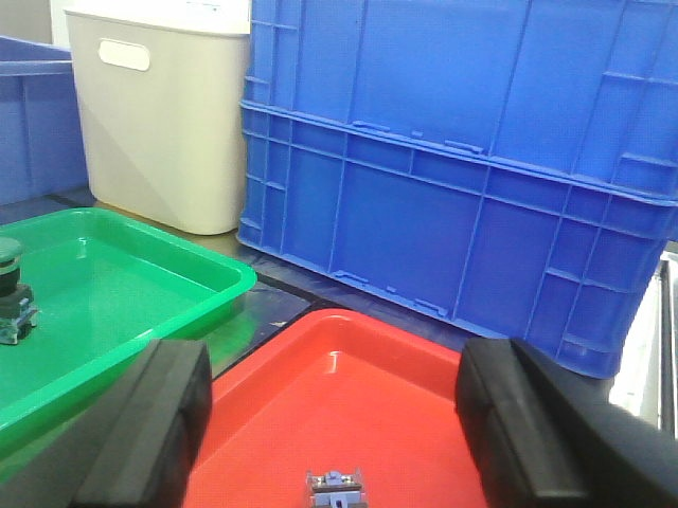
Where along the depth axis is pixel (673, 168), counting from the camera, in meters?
0.375 m.

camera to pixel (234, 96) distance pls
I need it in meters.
0.559 m.

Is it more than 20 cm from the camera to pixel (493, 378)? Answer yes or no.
No.

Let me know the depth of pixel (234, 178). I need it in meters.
0.605 m.

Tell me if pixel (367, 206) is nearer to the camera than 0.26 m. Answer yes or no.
No.

